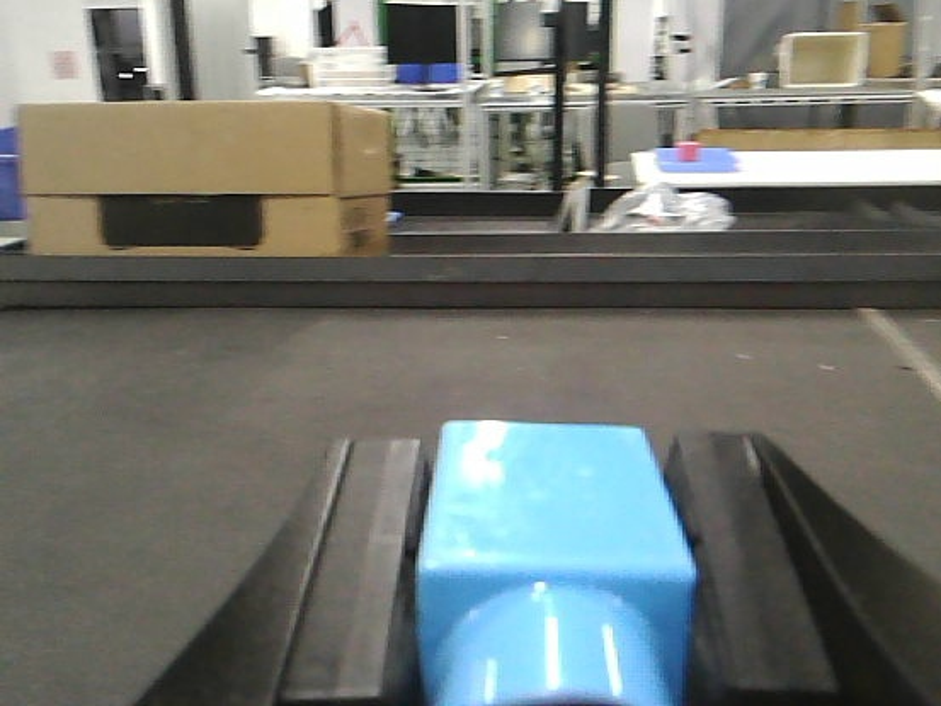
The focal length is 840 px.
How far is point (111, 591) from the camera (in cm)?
61.1
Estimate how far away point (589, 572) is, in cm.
8.3
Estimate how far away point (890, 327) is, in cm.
105.7
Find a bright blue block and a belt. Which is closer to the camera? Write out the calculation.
Bright blue block: at (553, 528), depth ≈ 8.8 cm
Belt: at (205, 402), depth ≈ 90.4 cm
Depths: 8.8 < 90.4
Closer to the camera: bright blue block
